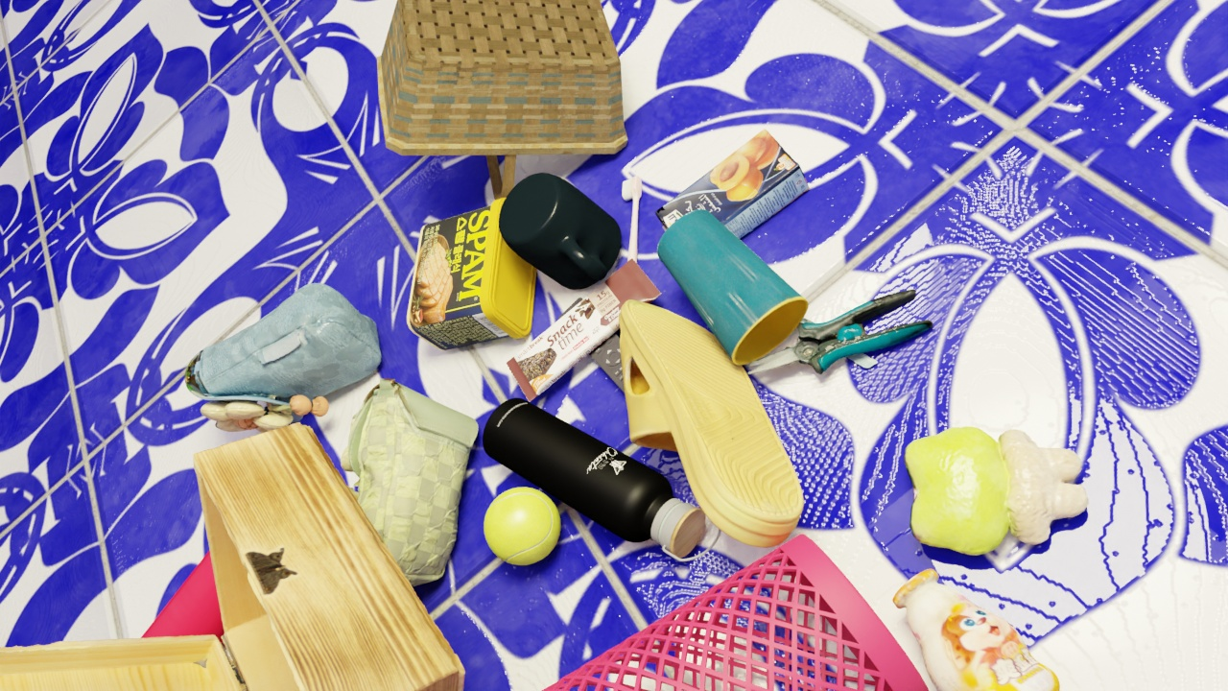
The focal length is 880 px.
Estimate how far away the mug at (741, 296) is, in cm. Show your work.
Opposite edges: (667, 228), (782, 343)
Real span across the line of sight ≈ 13.5 cm
Apparent span = sqrt((782 - 667)^2 + (343 - 228)^2) = 163 px
Distance = focal length * real span / apparent span = 880 * 13.5 / 163 = 72.9 cm
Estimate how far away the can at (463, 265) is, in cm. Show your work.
Opposite edges: (470, 210), (469, 346)
Real span across the line of sight ≈ 13.8 cm
Apparent span = sqrt((470 - 469)^2 + (346 - 210)^2) = 136 px
Distance = focal length * real span / apparent span = 880 * 13.8 / 136 = 89.3 cm
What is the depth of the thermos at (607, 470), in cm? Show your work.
Opposite edges: (485, 422), (703, 538)
Real span across the line of sight ≈ 20.7 cm
Apparent span = sqrt((703 - 485)^2 + (538 - 422)^2) = 247 px
Distance = focal length * real span / apparent span = 880 * 20.7 / 247 = 73.7 cm
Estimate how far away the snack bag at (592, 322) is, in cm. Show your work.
Opposite edges: (517, 382), (647, 275)
Real span across the line of sight ≈ 15.7 cm
Apparent span = sqrt((647 - 517)^2 + (382 - 275)^2) = 168 px
Distance = focal length * real span / apparent span = 880 * 15.7 / 168 = 82.2 cm
